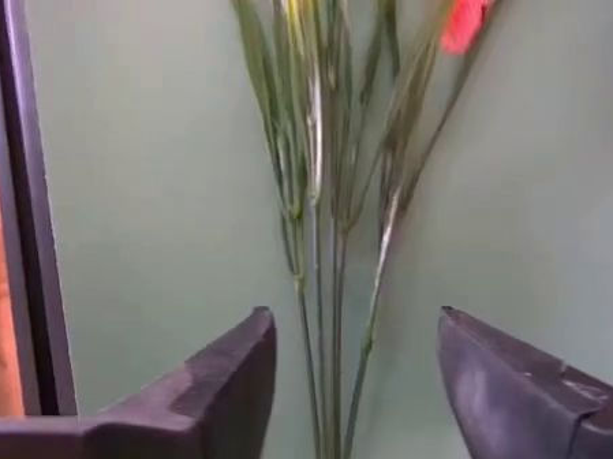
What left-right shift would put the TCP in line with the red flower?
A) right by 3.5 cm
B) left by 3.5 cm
A
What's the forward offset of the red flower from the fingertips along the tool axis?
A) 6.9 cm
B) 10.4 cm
A
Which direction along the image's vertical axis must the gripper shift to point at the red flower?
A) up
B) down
A
